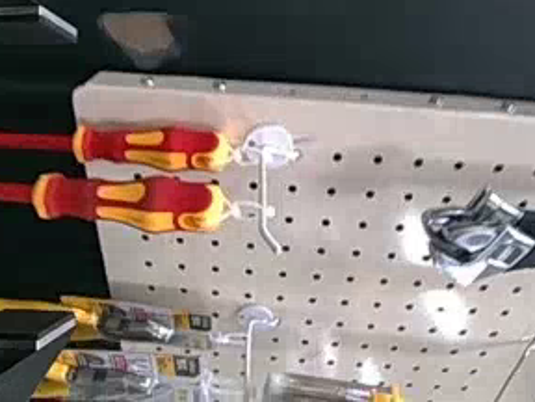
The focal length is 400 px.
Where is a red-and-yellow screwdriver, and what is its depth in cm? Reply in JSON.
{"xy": [169, 147], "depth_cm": 25.6}
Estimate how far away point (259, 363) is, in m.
0.412
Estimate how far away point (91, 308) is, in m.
0.345
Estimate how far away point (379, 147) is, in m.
0.282
